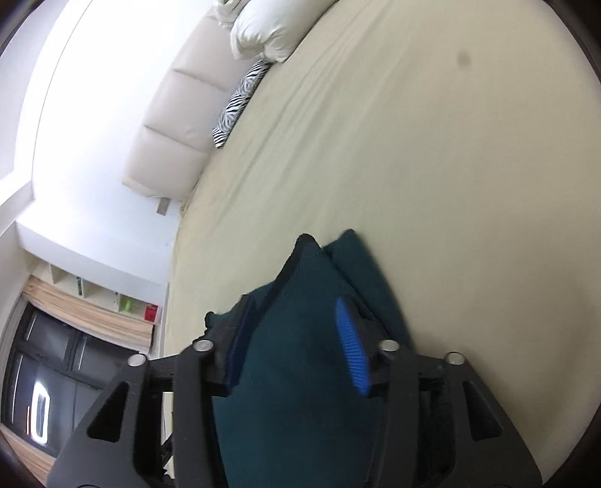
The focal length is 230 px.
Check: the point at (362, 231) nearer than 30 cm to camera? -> Yes.
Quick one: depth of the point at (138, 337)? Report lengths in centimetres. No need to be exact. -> Approx. 200 cm.
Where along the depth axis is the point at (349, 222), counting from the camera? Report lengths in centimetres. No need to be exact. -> Approx. 16 cm.
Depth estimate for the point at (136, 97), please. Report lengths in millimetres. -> Approx. 1263 mm.
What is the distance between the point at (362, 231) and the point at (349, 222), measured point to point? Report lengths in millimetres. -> Approx. 14 mm.
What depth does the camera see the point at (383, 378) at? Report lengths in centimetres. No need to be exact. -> Approx. 7 cm.
